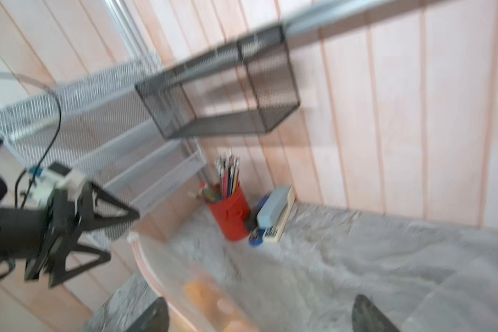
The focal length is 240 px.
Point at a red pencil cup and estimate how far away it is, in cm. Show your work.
Location: (230, 210)
Opposite edges: (218, 224), (248, 206)
Size in pixels = √((248 − 218)² + (224 − 206)²) = 35 px
Real size ≈ 8.4 cm
Depth = focal length × real size ÷ size in pixels = 240 × 8.4 ÷ 35 = 57.6 cm
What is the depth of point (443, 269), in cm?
37.2
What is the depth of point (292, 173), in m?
0.623
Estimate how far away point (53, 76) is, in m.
0.533
